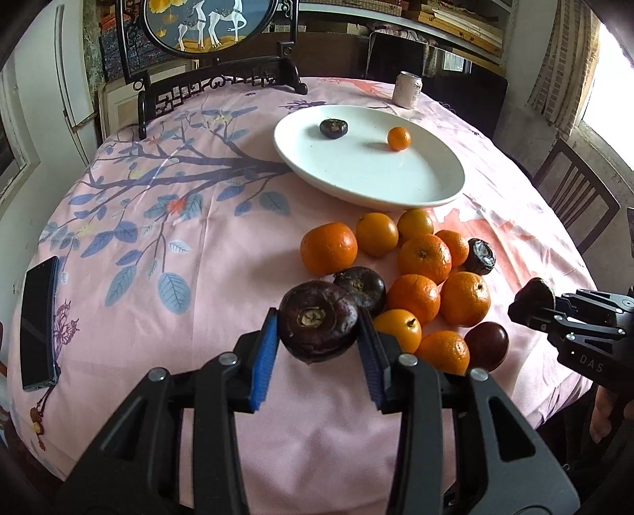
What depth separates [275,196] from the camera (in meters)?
0.247

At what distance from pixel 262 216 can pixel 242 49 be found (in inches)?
45.44

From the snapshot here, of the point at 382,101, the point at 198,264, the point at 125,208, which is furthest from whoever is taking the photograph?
the point at 382,101

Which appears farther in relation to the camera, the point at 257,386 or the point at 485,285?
the point at 485,285

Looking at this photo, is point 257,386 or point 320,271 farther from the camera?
point 320,271

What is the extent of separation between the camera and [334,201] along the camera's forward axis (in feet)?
0.810

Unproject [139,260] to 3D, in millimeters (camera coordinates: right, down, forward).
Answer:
(-169, 8, 186)

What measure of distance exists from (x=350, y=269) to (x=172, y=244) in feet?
0.534

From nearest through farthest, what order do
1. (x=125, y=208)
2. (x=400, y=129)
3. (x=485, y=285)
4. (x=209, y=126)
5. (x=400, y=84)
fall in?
(x=485, y=285)
(x=125, y=208)
(x=400, y=129)
(x=209, y=126)
(x=400, y=84)

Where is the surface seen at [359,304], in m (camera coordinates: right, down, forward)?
(0.029, 0.036, 0.161)

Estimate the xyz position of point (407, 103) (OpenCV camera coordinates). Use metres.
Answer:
(0.220, -0.357, 0.481)

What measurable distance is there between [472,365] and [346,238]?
0.443 feet

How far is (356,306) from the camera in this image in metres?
0.118

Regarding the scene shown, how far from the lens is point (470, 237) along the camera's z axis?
239 millimetres

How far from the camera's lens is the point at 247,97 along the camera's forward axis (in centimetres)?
44.7

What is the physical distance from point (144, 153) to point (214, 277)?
1.000 ft

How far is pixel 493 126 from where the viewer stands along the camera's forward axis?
1128mm

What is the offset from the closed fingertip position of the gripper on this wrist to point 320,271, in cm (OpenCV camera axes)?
(0.3, -2.0, 4.8)

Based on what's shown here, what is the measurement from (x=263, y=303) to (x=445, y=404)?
0.466 feet

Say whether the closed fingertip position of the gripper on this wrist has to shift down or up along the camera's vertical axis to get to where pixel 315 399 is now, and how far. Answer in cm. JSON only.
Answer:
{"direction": "down", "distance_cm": 6.0}

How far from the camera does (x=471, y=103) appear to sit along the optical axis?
3.436 ft

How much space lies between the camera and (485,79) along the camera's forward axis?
2.980ft

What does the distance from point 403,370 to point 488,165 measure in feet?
1.484

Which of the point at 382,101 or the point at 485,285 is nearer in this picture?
the point at 485,285

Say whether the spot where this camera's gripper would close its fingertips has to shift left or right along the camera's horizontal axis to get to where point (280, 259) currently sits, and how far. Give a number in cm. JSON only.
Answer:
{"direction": "left", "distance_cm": 3.0}

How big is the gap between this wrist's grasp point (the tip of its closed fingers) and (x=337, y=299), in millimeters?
22

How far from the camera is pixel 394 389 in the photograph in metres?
0.068
